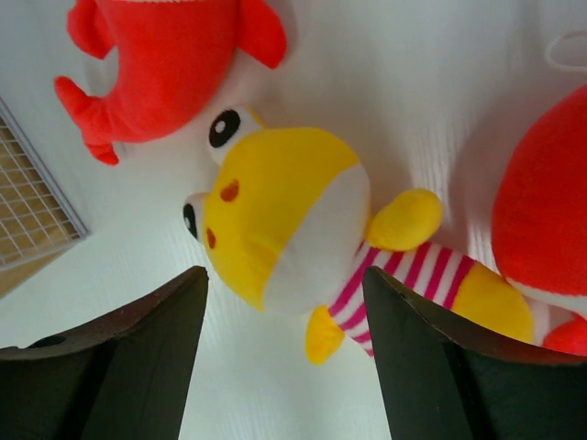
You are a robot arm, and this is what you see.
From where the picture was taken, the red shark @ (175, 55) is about 194 mm away.
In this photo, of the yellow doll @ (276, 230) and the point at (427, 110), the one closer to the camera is the yellow doll @ (276, 230).
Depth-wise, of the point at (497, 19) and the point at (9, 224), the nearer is the point at (497, 19).
